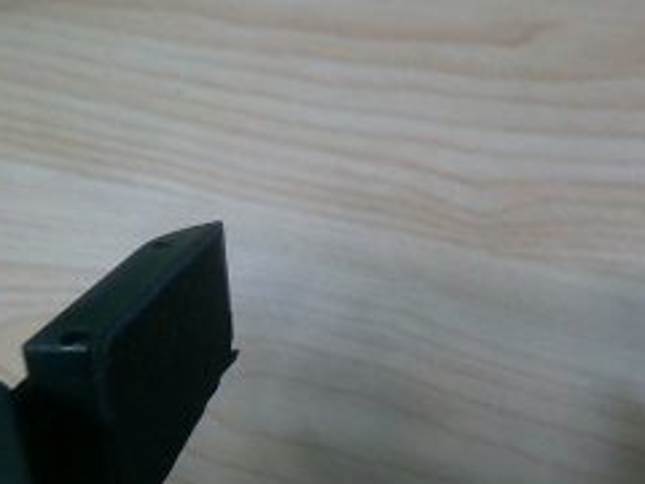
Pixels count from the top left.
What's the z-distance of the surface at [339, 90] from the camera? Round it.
I'd estimate 0.16 m.

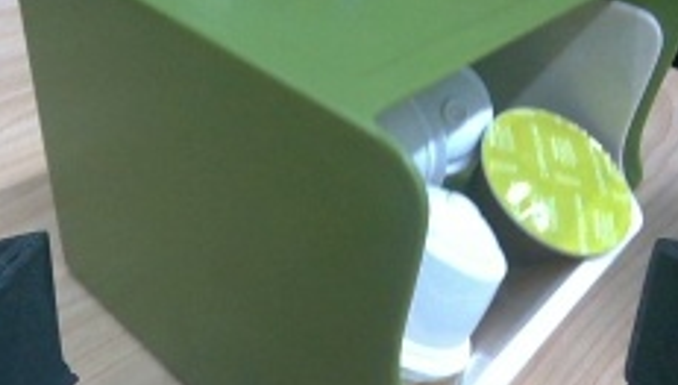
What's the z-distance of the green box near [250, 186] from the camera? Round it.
I'd estimate 0.14 m.

